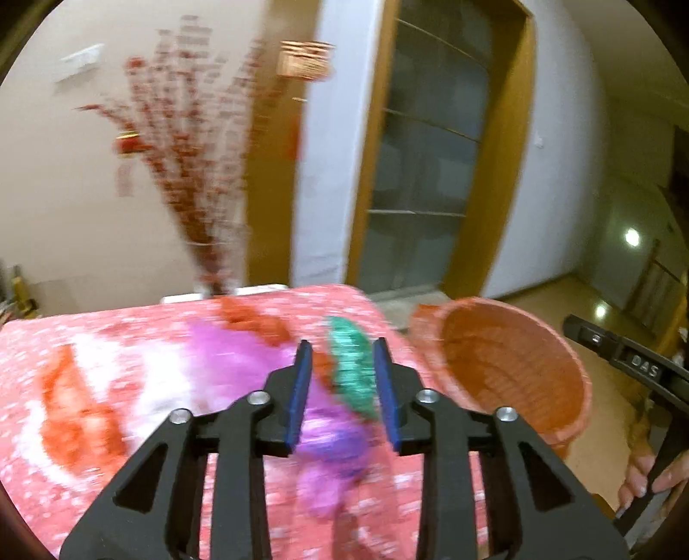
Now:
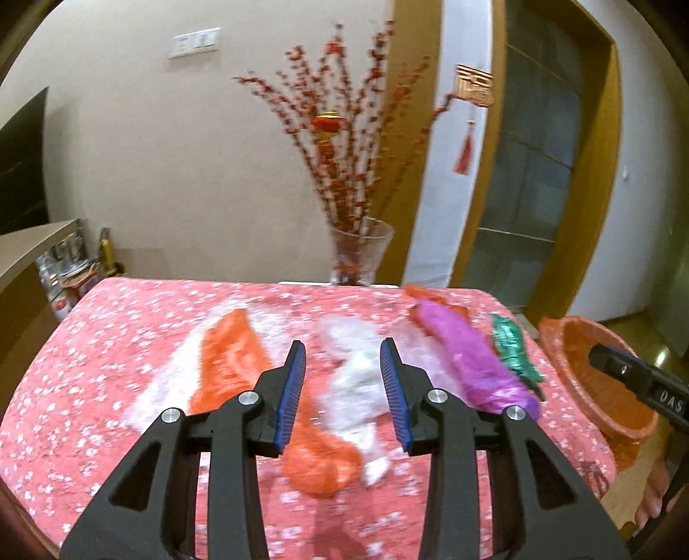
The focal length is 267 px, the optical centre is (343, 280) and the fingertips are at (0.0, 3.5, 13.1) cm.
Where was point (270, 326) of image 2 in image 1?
[104, 355]
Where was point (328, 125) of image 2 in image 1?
[125, 145]
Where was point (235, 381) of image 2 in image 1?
[64, 412]
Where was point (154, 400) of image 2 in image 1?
[33, 433]
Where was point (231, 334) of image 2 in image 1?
[58, 370]
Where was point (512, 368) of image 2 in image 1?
[340, 385]
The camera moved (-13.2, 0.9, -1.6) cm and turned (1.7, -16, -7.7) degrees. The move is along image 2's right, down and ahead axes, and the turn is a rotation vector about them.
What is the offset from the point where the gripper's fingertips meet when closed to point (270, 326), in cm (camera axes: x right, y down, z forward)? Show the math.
Same point in image 1: (104, 355)
Lens distortion: too large to triangulate
Depth: about 27.9 cm
Right of the camera: about -8.0 cm
Down from the camera: about 5.0 cm
From the fingertips = (right, down, depth) - fingertips = (-8.0, 5.0, 27.9) - (0.0, 3.5, 13.1) = (-8.0, 1.5, 14.8) cm
Would the fingertips close on that exact spot? no
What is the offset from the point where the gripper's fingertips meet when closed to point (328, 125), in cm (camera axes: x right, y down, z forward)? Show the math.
Same point in image 1: (125, 145)
Lens distortion: too large to triangulate
Depth: about 25.3 cm
Right of the camera: about -1.6 cm
Down from the camera: about -16.8 cm
From the fingertips = (right, down, depth) - fingertips = (-1.6, -16.8, 25.3) - (0.0, 3.5, 13.1) = (-1.6, -20.3, 12.2) cm
Would the fingertips close on that exact spot? no
